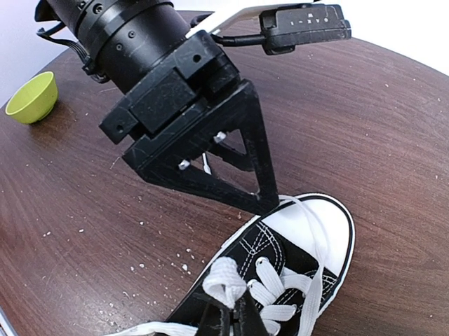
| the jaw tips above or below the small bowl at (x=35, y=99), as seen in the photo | Below. |
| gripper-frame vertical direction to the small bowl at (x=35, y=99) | Up. |
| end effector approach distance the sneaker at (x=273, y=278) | 3.3 cm. |
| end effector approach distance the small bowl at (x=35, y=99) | 24.1 cm. |
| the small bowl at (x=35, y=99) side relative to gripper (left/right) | Left. |
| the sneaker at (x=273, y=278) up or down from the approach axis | Down. |
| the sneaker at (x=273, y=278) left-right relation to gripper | Right. |
